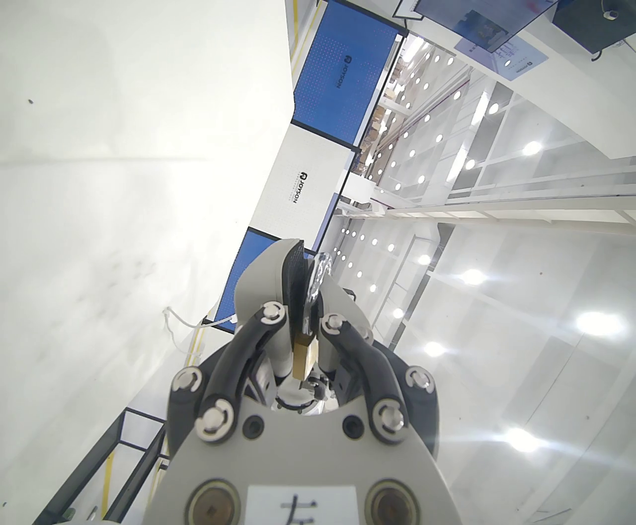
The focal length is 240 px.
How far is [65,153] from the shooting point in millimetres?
112

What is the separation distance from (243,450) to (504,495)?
4.70m

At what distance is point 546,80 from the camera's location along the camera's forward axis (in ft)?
5.83

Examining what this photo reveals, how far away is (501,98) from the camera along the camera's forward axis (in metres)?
4.22

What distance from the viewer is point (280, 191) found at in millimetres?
2685

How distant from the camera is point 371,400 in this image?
0.06 m

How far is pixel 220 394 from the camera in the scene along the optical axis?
6.4 centimetres

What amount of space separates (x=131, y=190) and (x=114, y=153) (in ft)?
0.11

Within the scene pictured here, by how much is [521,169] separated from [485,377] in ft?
10.96

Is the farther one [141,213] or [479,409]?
[479,409]

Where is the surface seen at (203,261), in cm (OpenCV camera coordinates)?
(-18.5, -0.2, 41.6)

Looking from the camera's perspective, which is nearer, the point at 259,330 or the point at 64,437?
the point at 259,330

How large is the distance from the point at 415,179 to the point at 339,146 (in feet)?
14.39

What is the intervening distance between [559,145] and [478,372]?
3557 millimetres

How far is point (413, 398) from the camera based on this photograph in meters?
0.07

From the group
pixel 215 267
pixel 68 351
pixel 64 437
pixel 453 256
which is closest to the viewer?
pixel 68 351

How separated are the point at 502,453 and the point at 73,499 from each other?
4.59m

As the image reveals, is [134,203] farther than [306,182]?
No

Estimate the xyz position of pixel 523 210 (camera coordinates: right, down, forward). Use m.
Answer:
(3.138, -0.760, 3.326)

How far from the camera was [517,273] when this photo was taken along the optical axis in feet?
11.49

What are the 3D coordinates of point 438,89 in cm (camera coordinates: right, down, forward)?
(310.7, -417.1, 549.1)

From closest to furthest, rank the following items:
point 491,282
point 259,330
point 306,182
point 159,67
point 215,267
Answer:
point 259,330 → point 159,67 → point 215,267 → point 306,182 → point 491,282

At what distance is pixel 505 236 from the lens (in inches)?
151.91
